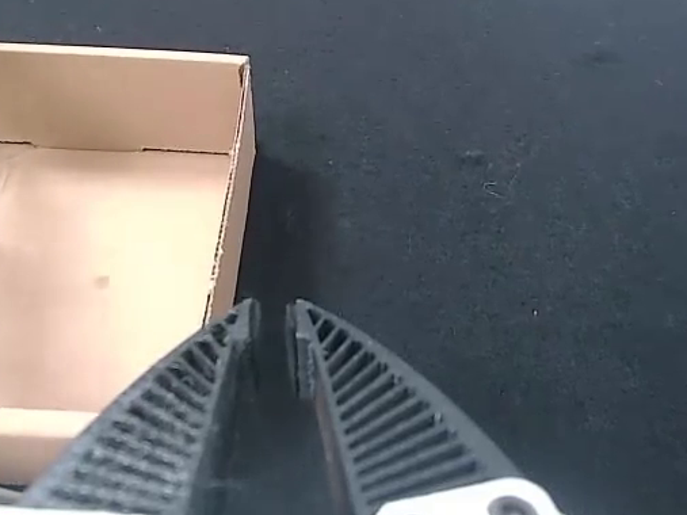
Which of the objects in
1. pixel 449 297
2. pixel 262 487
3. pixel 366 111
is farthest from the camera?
pixel 366 111

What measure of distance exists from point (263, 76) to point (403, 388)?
0.740ft

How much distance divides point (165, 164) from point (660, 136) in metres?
0.224

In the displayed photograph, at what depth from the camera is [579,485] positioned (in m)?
0.198

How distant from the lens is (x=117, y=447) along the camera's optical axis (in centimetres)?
9.2

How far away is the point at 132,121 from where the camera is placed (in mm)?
252

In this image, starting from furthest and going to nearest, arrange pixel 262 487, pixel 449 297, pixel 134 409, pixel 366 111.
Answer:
pixel 366 111
pixel 449 297
pixel 262 487
pixel 134 409

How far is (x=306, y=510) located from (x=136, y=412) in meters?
0.106

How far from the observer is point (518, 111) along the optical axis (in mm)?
292

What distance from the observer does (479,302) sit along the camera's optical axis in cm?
23.2

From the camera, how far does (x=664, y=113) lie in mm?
295

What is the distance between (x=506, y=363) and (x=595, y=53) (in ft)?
0.614

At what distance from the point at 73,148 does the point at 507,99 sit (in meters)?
0.202

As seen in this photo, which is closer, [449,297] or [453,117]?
[449,297]

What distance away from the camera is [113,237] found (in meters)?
0.240

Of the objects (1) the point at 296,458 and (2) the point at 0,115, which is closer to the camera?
(1) the point at 296,458

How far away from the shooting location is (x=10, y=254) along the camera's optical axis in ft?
0.769

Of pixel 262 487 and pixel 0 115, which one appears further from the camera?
pixel 0 115

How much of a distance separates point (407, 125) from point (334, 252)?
0.080 m

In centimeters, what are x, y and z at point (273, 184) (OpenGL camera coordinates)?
(-3.0, 3.1, -25.9)

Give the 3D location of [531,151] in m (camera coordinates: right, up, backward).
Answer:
(0.084, 0.048, -0.278)

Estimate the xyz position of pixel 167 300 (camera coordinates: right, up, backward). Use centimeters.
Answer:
(-6.5, -1.6, -22.6)

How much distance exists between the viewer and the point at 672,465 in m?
0.202
